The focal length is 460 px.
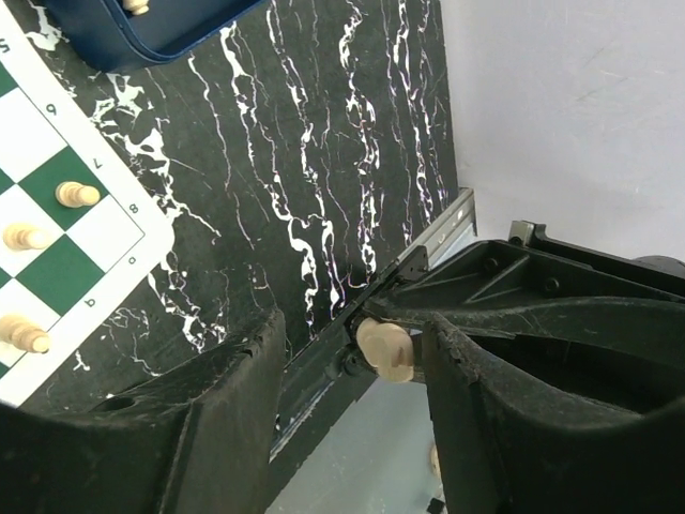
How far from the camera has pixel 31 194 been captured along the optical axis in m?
0.265

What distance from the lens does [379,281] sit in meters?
0.586

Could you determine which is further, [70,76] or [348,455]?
[348,455]

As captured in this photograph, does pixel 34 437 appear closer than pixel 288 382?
Yes

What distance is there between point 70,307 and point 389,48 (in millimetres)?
439

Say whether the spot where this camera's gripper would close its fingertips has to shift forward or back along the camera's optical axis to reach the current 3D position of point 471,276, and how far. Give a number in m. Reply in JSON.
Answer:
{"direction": "forward", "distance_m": 0.058}

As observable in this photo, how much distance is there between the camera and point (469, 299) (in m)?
0.184

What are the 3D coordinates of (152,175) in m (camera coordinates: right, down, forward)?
(-0.131, -0.057, 0.325)

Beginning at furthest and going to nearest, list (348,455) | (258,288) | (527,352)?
(348,455), (258,288), (527,352)

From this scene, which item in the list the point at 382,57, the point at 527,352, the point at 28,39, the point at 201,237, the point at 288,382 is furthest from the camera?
the point at 382,57

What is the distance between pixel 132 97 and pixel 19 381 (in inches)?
7.35

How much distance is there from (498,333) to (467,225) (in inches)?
25.90

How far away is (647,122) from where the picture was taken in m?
0.591

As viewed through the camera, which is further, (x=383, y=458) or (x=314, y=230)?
(x=383, y=458)

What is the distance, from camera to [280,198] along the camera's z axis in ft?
1.410

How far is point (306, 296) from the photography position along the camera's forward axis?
0.477m

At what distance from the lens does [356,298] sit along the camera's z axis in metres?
0.554

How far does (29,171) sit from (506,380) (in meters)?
0.281

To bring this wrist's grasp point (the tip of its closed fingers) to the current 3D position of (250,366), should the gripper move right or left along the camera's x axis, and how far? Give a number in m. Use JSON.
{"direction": "left", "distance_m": 0.022}

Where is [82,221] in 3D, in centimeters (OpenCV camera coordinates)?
(-16.0, -2.2, 29.0)

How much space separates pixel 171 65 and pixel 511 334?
0.290 metres

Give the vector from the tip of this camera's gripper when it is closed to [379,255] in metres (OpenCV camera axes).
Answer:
(0.044, -0.021, 0.435)

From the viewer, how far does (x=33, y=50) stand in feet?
0.843

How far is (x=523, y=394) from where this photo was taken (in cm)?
7.7

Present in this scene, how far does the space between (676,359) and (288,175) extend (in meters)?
0.343

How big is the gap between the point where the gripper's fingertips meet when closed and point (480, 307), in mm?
58

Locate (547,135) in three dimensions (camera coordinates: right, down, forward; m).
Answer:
(0.302, -0.179, 0.669)
